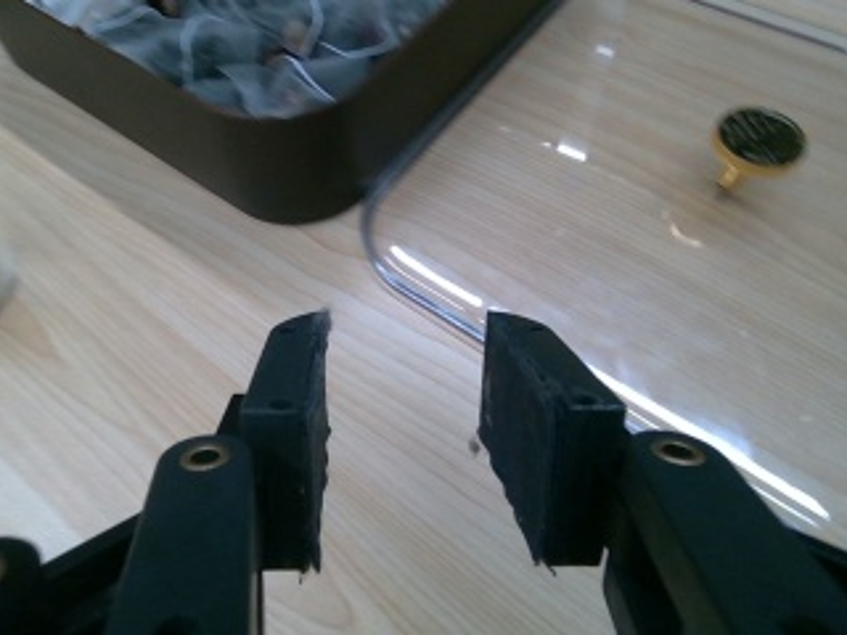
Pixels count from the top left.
Tell me the distance from the viewpoint to the brass-coloured metal knob at (758, 141). (Unit: cm) A rough figure will do. Don't use digits.

twenty-three centimetres

Does the brass-coloured metal knob at (758, 141) fit in 8.3 centimetres of space side to side? Answer yes or no.

yes

